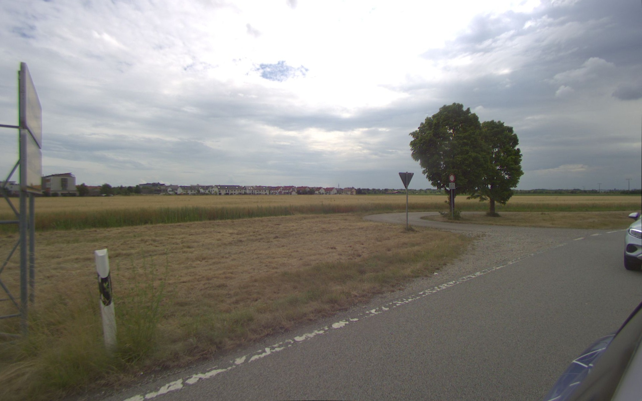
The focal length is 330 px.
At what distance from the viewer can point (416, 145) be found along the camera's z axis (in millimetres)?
25852

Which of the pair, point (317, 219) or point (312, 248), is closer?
point (312, 248)

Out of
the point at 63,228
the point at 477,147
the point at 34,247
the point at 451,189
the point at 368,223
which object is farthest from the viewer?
the point at 451,189

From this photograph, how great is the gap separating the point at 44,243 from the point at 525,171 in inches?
1302

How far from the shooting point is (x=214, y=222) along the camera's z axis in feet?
61.3

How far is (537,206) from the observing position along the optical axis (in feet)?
130

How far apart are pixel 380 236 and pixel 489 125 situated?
21.7 m

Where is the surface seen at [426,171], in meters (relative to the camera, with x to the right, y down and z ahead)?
(8.72, -1.91, 26.36)

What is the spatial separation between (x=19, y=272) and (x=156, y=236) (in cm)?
533

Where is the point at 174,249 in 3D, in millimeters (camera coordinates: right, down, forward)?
(-4251, 1524, 9885)

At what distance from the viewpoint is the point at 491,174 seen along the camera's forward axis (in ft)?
89.1

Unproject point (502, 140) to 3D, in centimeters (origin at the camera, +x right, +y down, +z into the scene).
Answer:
(1584, -462, 2834)

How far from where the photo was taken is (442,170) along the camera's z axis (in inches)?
942

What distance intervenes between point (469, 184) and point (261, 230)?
1739 cm

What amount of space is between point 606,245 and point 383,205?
2611cm

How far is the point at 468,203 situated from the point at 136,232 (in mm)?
36401

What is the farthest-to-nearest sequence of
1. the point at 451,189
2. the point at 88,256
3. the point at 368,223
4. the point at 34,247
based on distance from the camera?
the point at 451,189
the point at 368,223
the point at 34,247
the point at 88,256

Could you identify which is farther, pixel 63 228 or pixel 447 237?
pixel 63 228

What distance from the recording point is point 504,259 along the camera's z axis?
8324 mm

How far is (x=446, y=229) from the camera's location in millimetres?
16397

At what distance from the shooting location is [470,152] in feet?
75.9

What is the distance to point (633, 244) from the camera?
22.6 ft

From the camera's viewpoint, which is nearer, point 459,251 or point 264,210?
point 459,251
